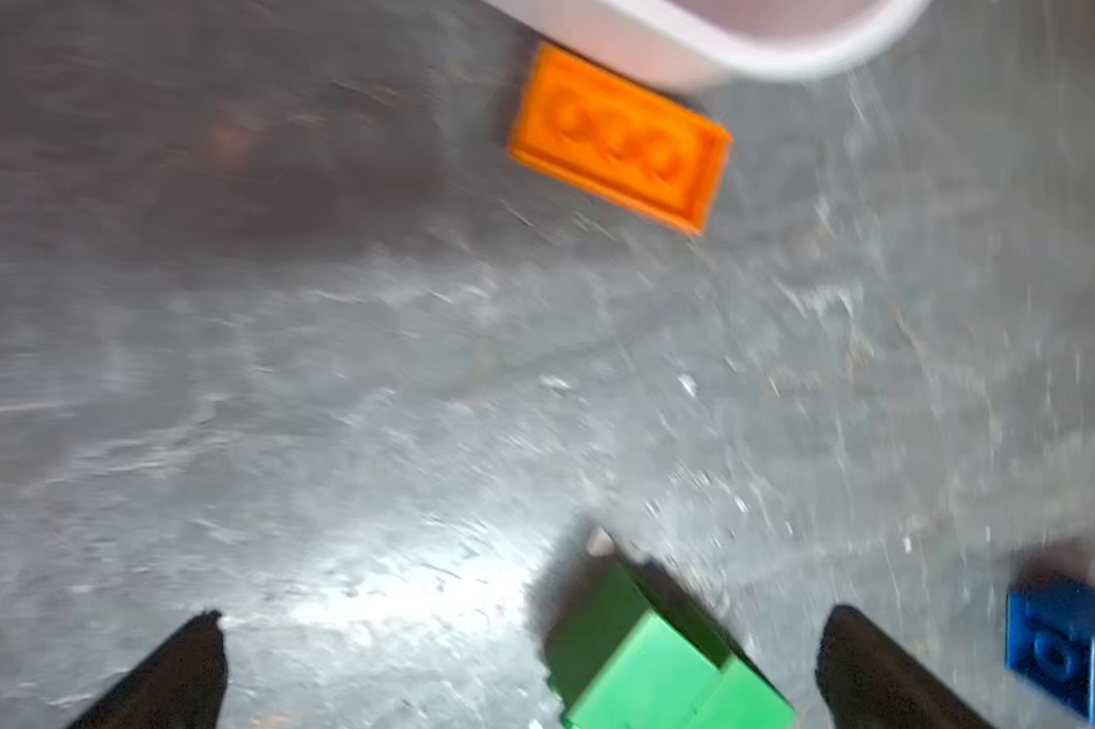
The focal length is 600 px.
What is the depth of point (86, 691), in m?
0.178
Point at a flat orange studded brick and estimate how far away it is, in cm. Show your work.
Position in the image: (620, 141)
Edge pixels: (521, 98), (719, 182)
Apparent size = √((719 - 521)² + (182 - 98)²) = 215 px
Physical size ≈ 6.8 cm
Depth = focal length · physical size / apparent size = 600 · 6.8 / 215 = 19.0 cm
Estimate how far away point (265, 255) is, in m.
0.179
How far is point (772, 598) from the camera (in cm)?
22.3
